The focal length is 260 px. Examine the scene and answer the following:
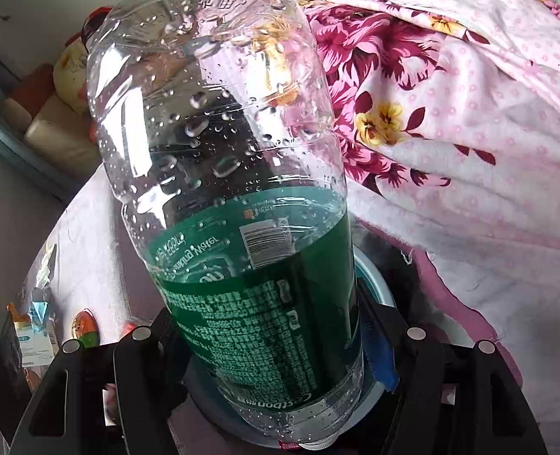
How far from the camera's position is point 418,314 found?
0.278 metres

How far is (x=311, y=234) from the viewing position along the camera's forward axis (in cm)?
6.7

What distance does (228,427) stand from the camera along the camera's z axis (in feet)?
0.650

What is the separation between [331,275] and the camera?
0.073 m

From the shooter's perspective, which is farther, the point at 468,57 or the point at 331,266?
the point at 468,57

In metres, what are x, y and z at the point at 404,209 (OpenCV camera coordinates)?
(0.082, -0.011, 0.155)

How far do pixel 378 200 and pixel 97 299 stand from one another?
0.336 m

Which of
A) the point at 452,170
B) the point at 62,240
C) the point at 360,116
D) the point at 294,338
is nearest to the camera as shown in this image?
the point at 294,338

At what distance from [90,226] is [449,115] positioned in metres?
0.463

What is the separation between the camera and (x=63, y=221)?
397 millimetres

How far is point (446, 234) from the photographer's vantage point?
128mm

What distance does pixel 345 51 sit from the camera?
0.566ft

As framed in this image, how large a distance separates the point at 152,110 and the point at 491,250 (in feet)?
0.528

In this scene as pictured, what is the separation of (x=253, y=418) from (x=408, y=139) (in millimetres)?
156

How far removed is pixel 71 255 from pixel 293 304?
0.445 metres

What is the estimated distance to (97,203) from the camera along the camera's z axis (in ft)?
1.157

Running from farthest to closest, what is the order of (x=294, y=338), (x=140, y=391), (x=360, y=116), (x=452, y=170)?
(x=360, y=116)
(x=452, y=170)
(x=294, y=338)
(x=140, y=391)

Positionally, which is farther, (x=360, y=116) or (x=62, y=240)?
(x=62, y=240)

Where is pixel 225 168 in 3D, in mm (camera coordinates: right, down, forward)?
(-14, -15, 62)

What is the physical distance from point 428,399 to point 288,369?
1.74 inches

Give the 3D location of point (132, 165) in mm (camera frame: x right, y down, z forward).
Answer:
(-41, -17, 62)

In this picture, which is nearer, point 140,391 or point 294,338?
point 140,391

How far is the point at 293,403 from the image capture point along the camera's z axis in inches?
3.17
